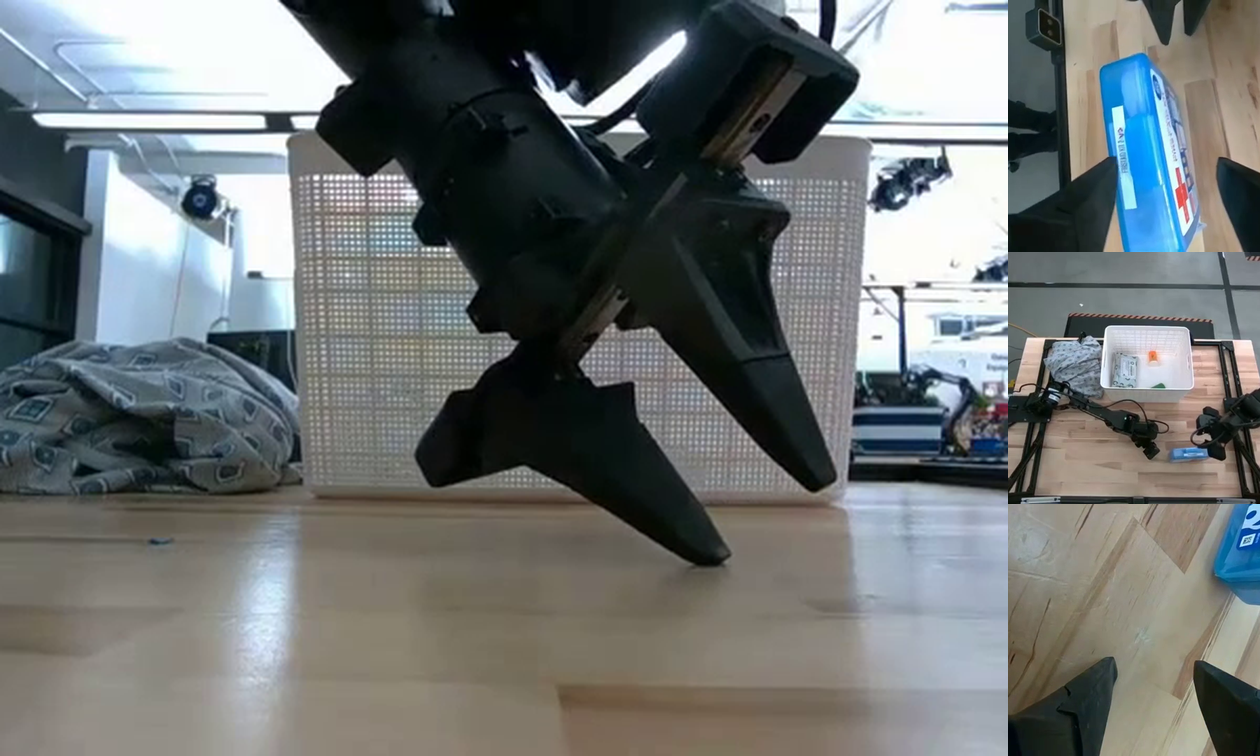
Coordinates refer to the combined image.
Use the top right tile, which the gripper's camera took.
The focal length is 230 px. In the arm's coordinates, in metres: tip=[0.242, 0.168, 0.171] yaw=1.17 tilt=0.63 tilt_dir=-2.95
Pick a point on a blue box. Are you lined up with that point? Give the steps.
Blue box: pixel (1151, 161)
Where the gripper would land if lowered vertically: (1214, 162)
Error right in the picture ≈ -0.027 m
Error up in the picture ≈ 0.002 m
Picture right, in the arm's axes = (cos(yaw), sin(yaw)) = (cos(1.17), sin(1.17)) = (0.390, 0.921)
Picture up, in the arm's axes = (-sin(yaw), cos(yaw)) = (-0.921, 0.390)
Move = error right × picture right + error up × picture up = -0.027 × (0.390, 0.921) + 0.002 × (-0.921, 0.390) = (-0.012, -0.024) m
Goal = tip + move = (0.242, 0.168) + (-0.012, -0.024) = (0.230, 0.144) m
Length of the move = √((-0.012)² + (-0.024)²) = 0.027 m
Lined up (within 0.02 m)? 0.027 ≥ 0.02, so no
